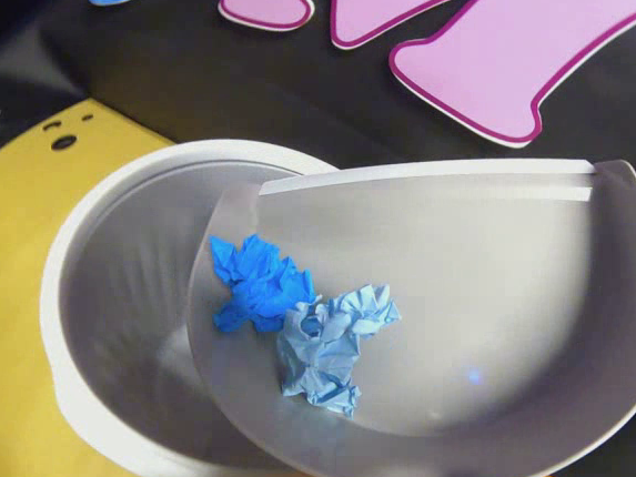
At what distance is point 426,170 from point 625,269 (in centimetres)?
10.0

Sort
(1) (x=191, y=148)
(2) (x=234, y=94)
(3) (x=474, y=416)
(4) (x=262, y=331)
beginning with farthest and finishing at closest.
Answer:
(2) (x=234, y=94) > (1) (x=191, y=148) > (4) (x=262, y=331) > (3) (x=474, y=416)

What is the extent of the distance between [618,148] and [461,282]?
0.232 m

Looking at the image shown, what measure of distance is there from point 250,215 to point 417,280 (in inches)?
3.59

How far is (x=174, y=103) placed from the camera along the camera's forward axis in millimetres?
408

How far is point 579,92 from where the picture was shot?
0.204 meters

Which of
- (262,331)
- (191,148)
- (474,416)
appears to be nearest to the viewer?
(474,416)

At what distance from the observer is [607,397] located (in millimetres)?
77

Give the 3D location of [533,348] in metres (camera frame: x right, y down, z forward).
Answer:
(0.083, 0.048, 0.114)

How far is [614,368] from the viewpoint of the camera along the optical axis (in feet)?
0.277

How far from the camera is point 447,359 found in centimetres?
12.6

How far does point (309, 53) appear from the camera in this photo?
28.5 centimetres

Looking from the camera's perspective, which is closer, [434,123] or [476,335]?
[476,335]

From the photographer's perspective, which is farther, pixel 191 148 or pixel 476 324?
pixel 191 148

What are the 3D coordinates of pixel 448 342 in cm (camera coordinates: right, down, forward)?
(5.2, 4.7, 12.9)

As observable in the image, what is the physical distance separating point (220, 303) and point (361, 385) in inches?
2.88

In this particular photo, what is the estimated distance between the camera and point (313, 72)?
298 millimetres

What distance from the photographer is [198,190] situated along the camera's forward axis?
235 mm

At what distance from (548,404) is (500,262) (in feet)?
0.229

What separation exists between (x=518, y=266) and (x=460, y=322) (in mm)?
37

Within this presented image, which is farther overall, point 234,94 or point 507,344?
point 234,94

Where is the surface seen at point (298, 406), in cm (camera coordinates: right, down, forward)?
(-1.2, 7.6, 13.1)

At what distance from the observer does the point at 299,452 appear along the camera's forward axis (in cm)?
9.9
